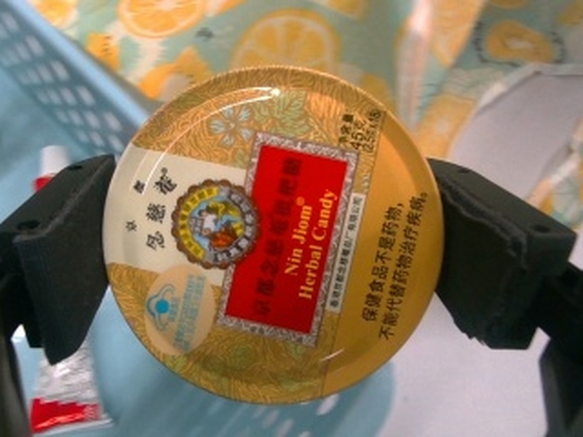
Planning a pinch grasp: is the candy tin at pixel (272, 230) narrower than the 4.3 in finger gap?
yes
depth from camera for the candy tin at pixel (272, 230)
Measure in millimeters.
I'd say 74 mm.
